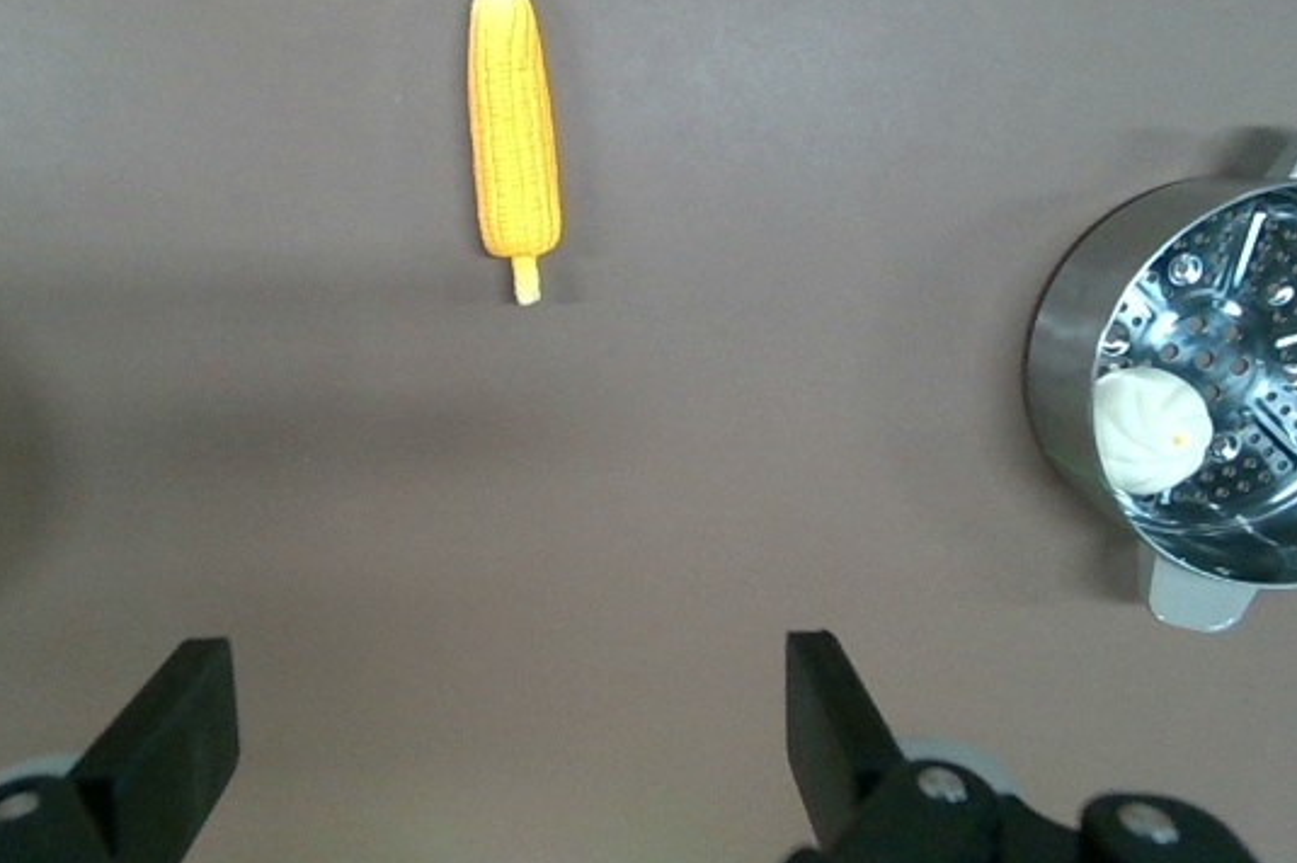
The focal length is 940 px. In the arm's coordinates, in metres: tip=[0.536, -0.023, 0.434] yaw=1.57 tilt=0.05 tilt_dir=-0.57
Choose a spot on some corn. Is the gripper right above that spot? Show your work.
Corn: pixel (512, 156)
Going straight down, the gripper lands at: (569, 292)
Gap right in the picture ~ -0.030 m
Gap up in the picture ~ 0.085 m
Picture right, in the arm's axes = (cos(yaw), sin(yaw)) = (cos(1.57), sin(1.57)) = (0.001, 1.000)
Picture up, in the arm's axes = (-sin(yaw), cos(yaw)) = (-1.000, 0.001)
Move = gap right * picture right + gap up * picture up = -0.030 * (0.001, 1.000) + 0.085 * (-1.000, 0.001) = (-0.085, -0.030) m
Goal = tip + move = (0.536, -0.023) + (-0.085, -0.030) = (0.451, -0.053) m
Length of the move = sqrt((-0.085)**2 + (-0.030)**2) = 0.090 m
Lined up (within 0.02 m)? 0.090 >= 0.02, so no
